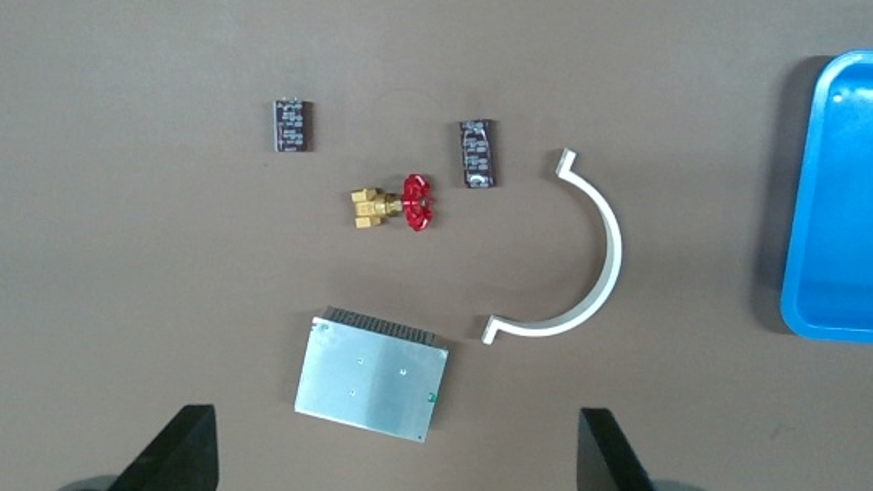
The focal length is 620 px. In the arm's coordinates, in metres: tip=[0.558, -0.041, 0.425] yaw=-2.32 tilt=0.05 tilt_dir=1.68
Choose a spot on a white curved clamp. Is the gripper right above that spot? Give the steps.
White curved clamp: pixel (587, 306)
Going straight down, the gripper lands at: (439, 219)
Gap right in the image ≈ 0.137 m
Gap up in the image ≈ -0.081 m
Image right, in the arm's axes = (cos(yaw), sin(yaw)) = (cos(-2.32), sin(-2.32)) = (-0.681, -0.732)
Image up, in the arm's axes = (-sin(yaw), cos(yaw)) = (0.732, -0.681)
Move = gap right × image right + gap up × image up = 0.137 × (-0.681, -0.732) + (-0.081) × (0.732, -0.681) = (-0.153, -0.045) m
Goal = tip + move = (0.558, -0.041) + (-0.153, -0.045) = (0.405, -0.086) m
Length of the move = √((-0.153)² + (-0.045)²) = 0.159 m
Lined up (within 0.02 m)? 0.159 ≥ 0.02, so no
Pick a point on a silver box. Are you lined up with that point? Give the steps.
Silver box: pixel (373, 369)
Going straight down, the gripper lands at: (439, 219)
Gap right in the image ≈ -0.064 m
Gap up in the image ≈ -0.137 m
Image right, in the arm's axes = (cos(yaw), sin(yaw)) = (cos(-2.32), sin(-2.32)) = (-0.681, -0.732)
Image up, in the arm's axes = (-sin(yaw), cos(yaw)) = (0.732, -0.681)
Move = gap right × image right + gap up × image up = -0.064 × (-0.681, -0.732) + (-0.137) × (0.732, -0.681) = (-0.057, 0.140) m
Goal = tip + move = (0.558, -0.041) + (-0.057, 0.140) = (0.501, 0.099) m
Length of the move = √((-0.057)² + 0.140²) = 0.151 m
Lined up (within 0.02 m)? 0.151 ≥ 0.02, so no
